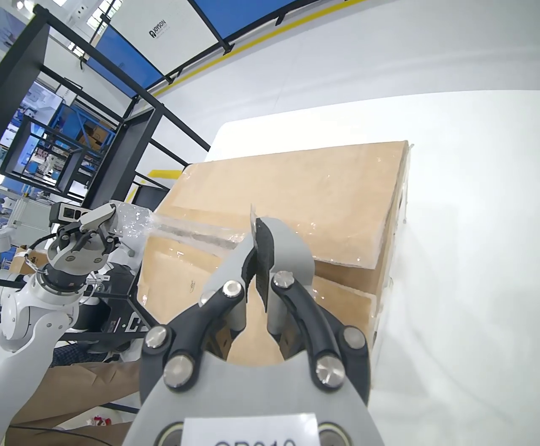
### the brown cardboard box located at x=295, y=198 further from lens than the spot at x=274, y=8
no

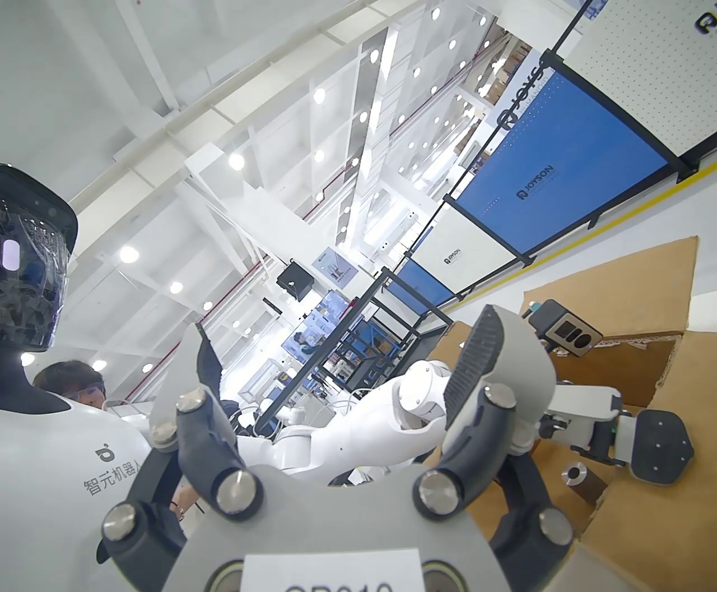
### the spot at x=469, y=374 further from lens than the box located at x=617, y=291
no

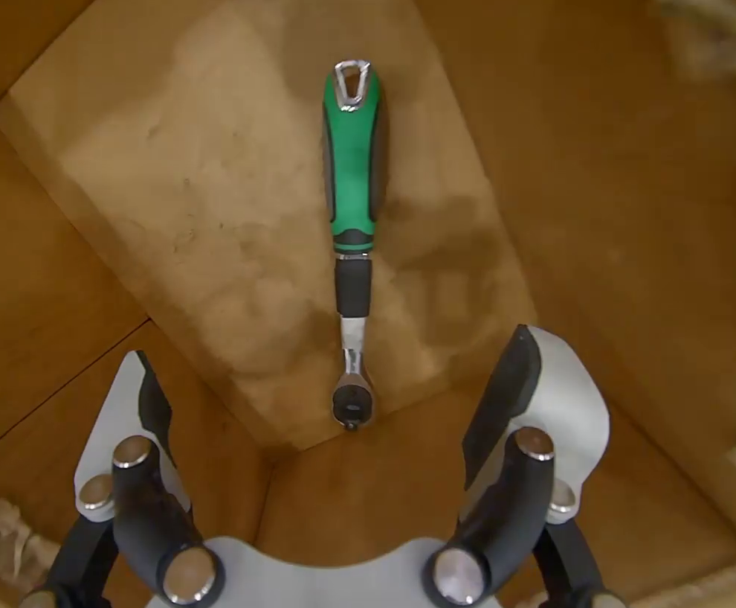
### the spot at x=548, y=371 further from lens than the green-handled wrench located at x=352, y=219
no

